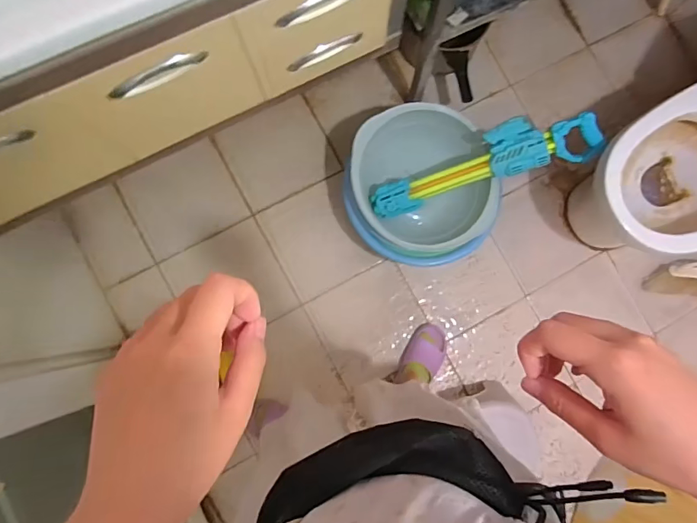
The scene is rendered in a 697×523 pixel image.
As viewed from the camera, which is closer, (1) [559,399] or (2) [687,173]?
(1) [559,399]

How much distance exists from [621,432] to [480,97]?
1269mm

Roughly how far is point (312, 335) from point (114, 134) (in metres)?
0.67

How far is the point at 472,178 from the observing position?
111.7 centimetres

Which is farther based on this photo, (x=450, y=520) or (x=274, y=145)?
(x=274, y=145)

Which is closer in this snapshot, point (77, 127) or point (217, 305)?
point (217, 305)

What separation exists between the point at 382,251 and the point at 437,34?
518 millimetres

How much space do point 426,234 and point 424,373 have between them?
1.228 feet

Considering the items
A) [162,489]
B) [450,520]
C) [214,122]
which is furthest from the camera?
[214,122]

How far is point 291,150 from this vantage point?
1.31 m

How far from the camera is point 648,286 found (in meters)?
1.28

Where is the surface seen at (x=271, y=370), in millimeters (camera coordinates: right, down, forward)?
(-203, 292, 1264)

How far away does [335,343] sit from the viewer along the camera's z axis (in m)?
1.28

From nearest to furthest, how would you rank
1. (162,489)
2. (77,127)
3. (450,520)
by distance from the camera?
(162,489)
(450,520)
(77,127)

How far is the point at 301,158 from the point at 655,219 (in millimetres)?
961

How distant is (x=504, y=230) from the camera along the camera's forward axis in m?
1.36

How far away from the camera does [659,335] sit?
4.292ft

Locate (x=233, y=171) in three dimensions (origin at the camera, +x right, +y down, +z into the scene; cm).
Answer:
(-31.5, -25.1, 131.7)

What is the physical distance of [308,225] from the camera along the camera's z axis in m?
1.31

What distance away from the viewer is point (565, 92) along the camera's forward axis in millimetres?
1255

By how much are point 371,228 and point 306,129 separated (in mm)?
368

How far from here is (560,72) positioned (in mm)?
1239

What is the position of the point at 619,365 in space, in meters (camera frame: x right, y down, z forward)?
(0.146, 0.056, 0.235)
